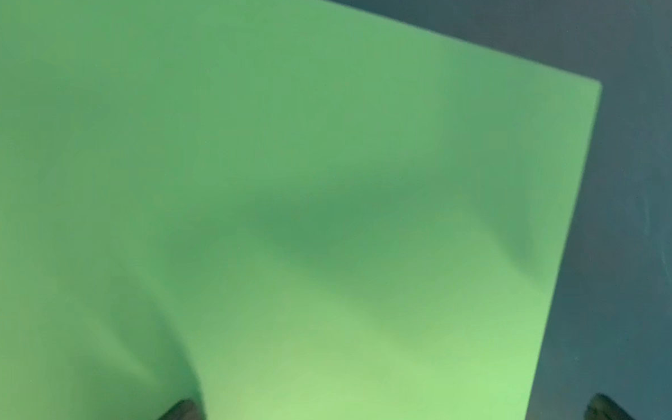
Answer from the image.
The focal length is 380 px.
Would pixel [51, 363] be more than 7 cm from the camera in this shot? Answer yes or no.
Yes
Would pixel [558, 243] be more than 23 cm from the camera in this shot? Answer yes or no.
No
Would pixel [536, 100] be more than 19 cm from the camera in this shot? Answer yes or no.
No
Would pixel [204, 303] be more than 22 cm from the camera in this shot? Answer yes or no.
No
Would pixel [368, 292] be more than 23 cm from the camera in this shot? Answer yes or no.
No
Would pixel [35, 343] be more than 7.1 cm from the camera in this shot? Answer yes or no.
Yes
